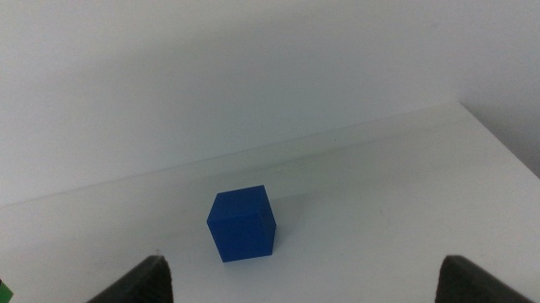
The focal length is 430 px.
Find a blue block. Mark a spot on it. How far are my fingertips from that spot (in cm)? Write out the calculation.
Where the fingertips would meet: at (305, 288), depth ≈ 11.9 cm
Blue block: at (241, 222), depth ≈ 39.9 cm
Ahead = object depth - fingertip depth = 39.9 - 11.9 = 28.0 cm
Right of the fingertips ≈ -4.3 cm
Down from the fingertips ≈ 1.5 cm
Straight-line distance = √(ahead² + right² + down²) = √(28.0² + (-4.3)² + 1.5²) = 28.4 cm
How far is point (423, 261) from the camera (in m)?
0.372
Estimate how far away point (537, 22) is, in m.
0.566
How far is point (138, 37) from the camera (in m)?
0.584
